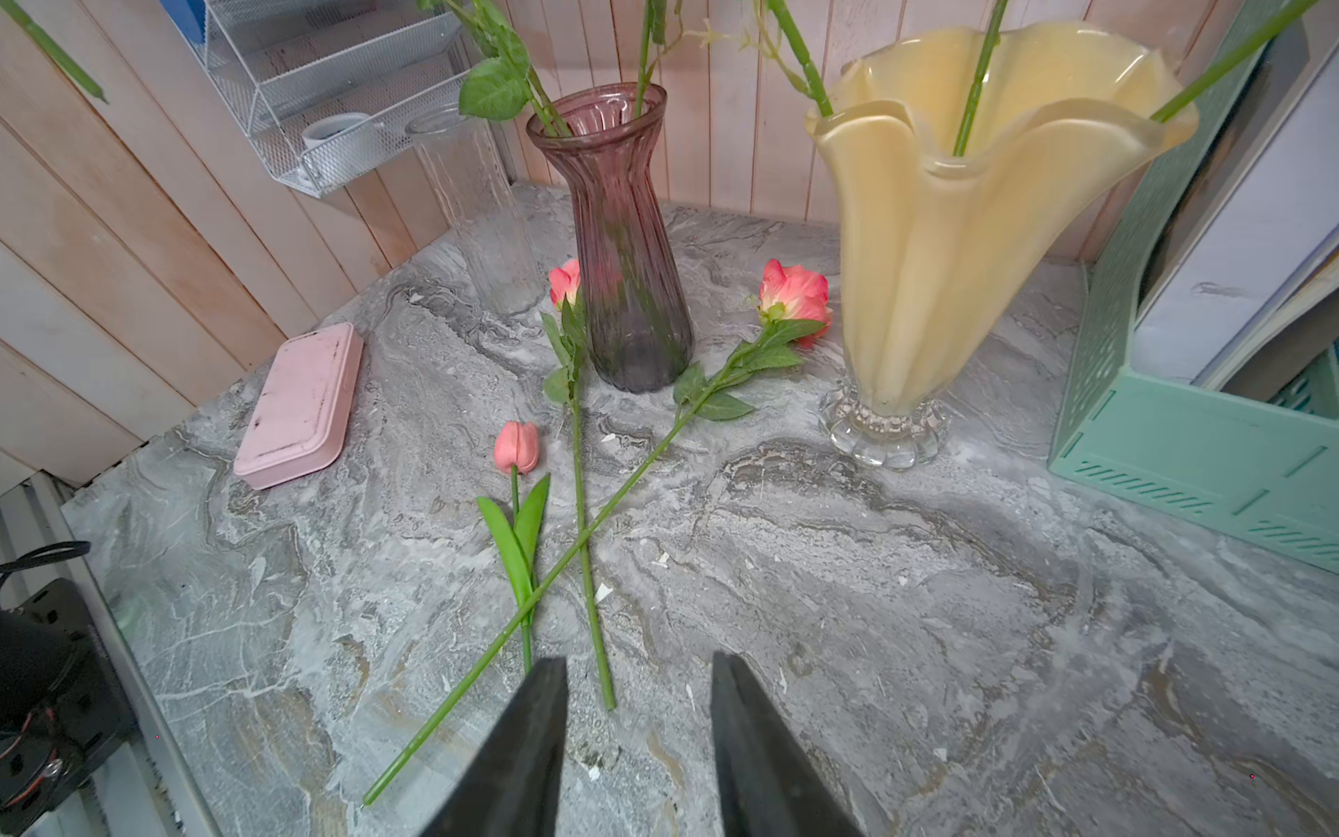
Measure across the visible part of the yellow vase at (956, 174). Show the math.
True span ≈ 12.7 cm
Edges: (847, 67), (1041, 257)
Apparent span = sqrt((1041 - 847)^2 + (257 - 67)^2) = 272 px
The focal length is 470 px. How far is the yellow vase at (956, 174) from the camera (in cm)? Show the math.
Depth = focal length * true span / apparent span = 470 * 12.7 / 272 = 21.9 cm
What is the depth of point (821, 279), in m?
0.416
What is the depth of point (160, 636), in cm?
37.0
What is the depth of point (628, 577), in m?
0.334
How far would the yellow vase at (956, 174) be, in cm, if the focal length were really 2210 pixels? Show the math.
Depth = focal length * true span / apparent span = 2210 * 12.7 / 272 = 103.2 cm
